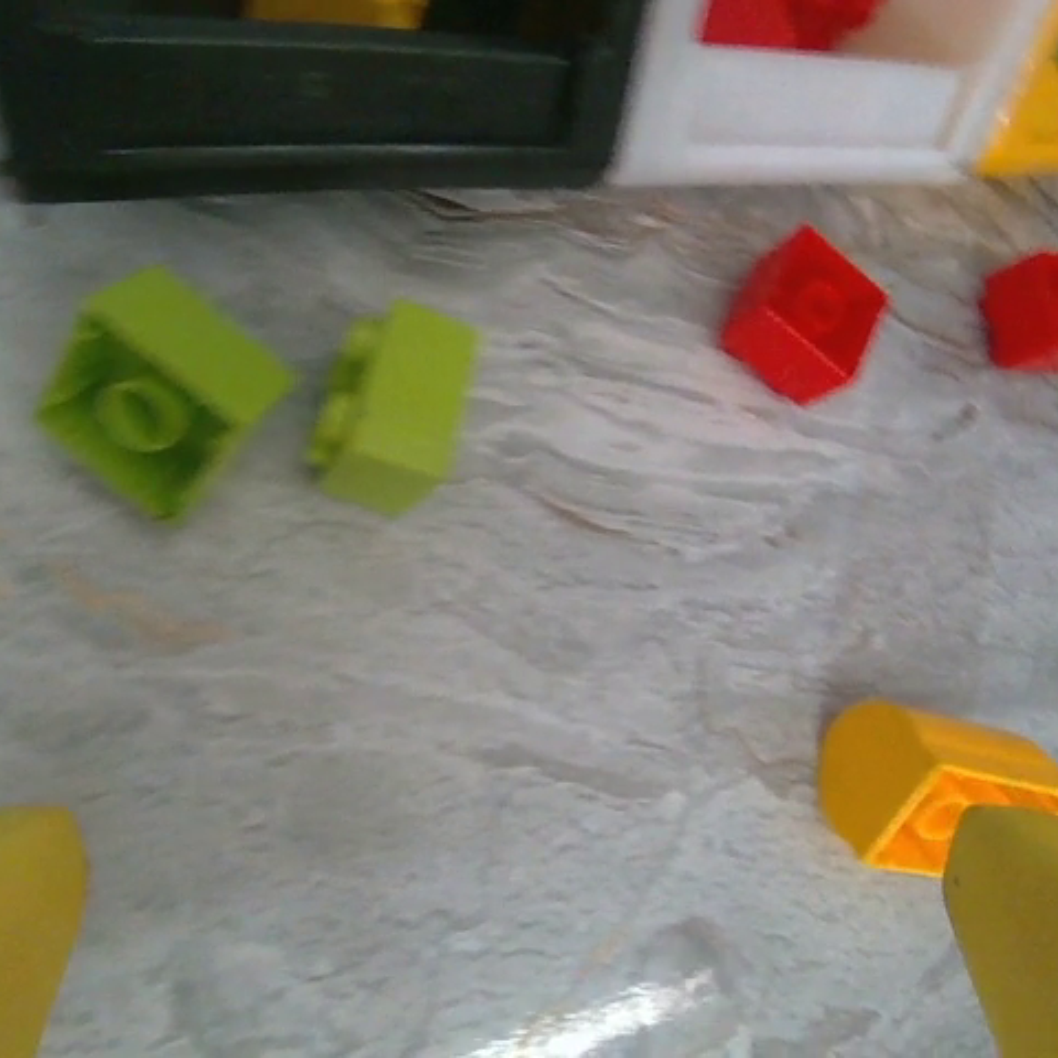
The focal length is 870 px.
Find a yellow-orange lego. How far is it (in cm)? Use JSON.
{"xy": [900, 770], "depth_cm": 19.0}
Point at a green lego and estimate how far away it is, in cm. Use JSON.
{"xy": [162, 386], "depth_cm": 14.4}
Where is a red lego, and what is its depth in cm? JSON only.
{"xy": [803, 320], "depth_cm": 21.5}
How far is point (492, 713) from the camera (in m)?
0.184
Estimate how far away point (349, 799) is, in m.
0.169
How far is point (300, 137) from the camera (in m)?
0.159
